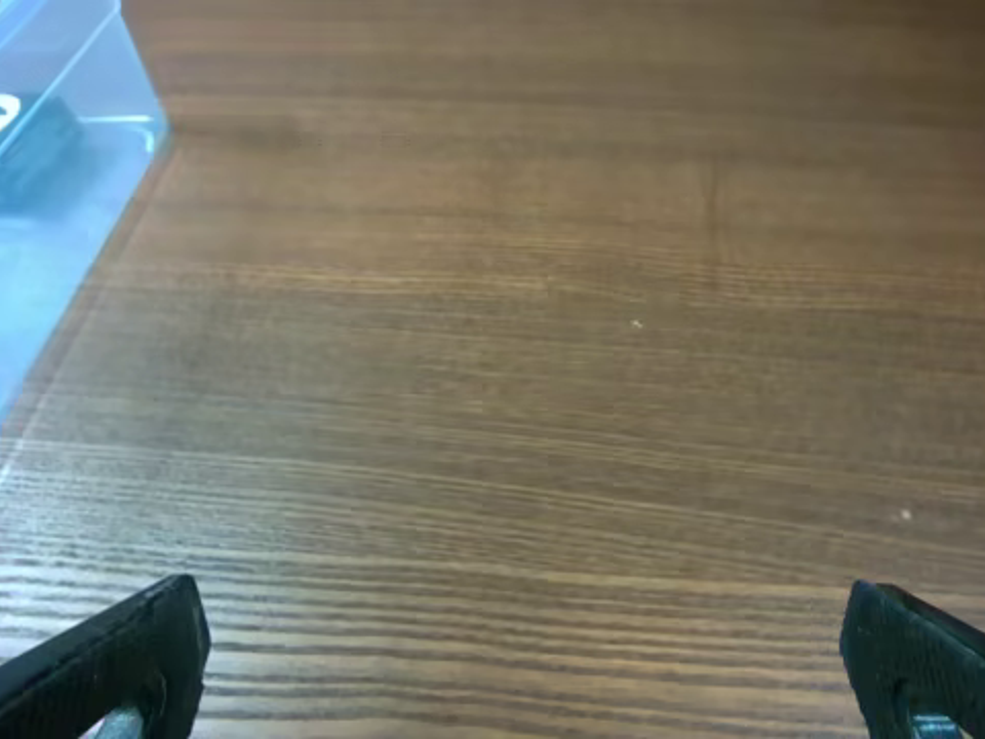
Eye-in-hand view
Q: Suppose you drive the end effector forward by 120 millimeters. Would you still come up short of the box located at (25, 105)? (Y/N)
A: Y
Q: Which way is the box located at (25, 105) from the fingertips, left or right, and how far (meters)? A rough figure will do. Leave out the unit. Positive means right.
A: -0.20
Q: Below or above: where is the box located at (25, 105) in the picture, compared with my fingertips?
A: above
